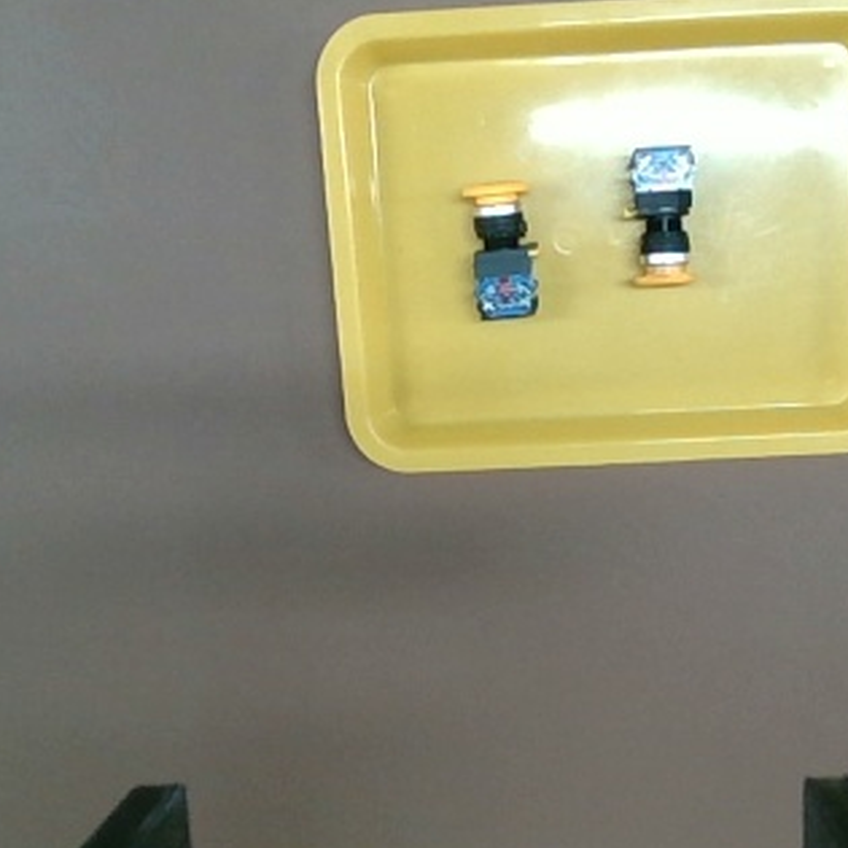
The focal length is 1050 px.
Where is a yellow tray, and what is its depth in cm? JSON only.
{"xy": [771, 356], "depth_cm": 63.8}
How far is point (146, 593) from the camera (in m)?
0.675
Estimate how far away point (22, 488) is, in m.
0.666
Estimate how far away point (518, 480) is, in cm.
65.5
